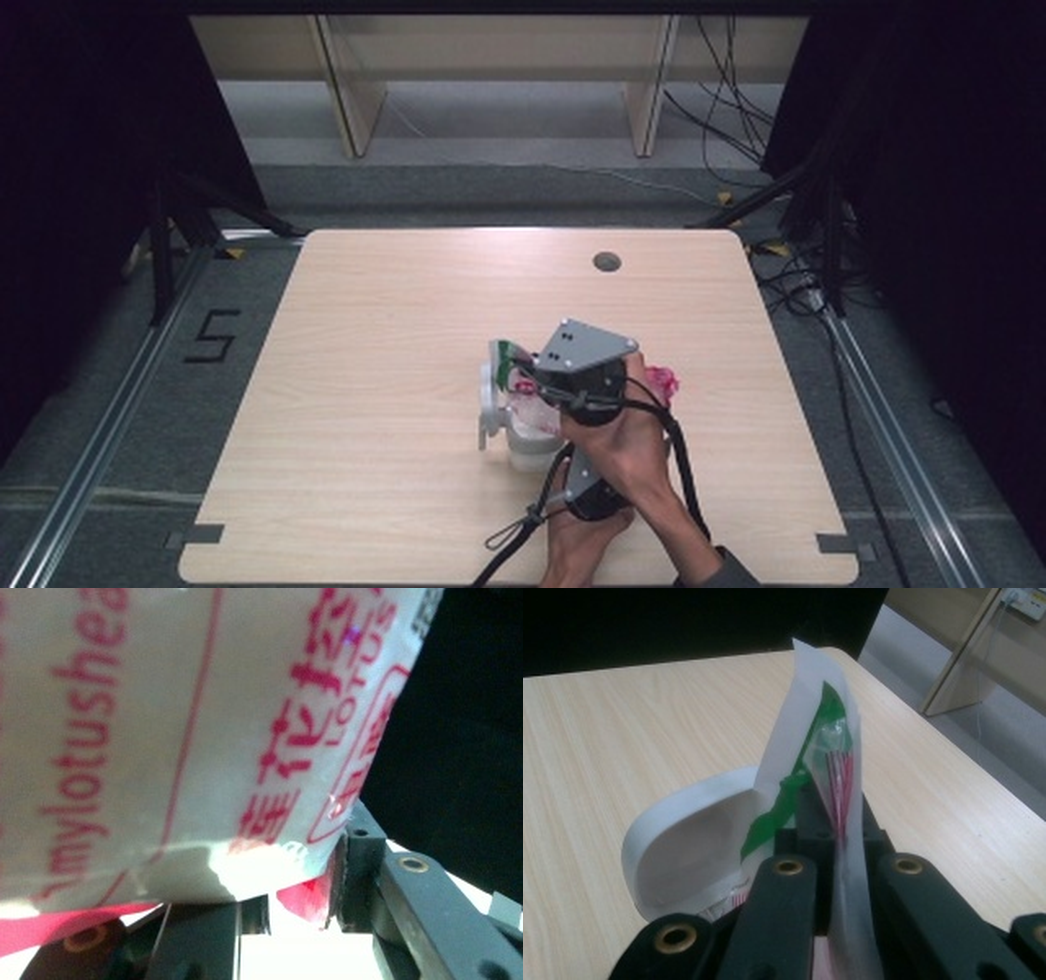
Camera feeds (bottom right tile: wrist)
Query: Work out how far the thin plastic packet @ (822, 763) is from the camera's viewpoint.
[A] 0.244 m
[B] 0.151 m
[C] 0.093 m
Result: C
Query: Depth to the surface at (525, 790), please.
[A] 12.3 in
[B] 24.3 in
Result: A
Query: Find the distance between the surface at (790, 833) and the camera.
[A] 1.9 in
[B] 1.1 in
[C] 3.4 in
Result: C
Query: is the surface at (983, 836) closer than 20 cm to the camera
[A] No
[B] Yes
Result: A
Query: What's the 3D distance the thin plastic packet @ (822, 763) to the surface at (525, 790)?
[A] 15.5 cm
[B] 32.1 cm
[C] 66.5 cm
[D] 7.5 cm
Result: B
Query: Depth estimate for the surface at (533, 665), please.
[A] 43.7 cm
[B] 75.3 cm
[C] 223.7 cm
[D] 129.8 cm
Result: A
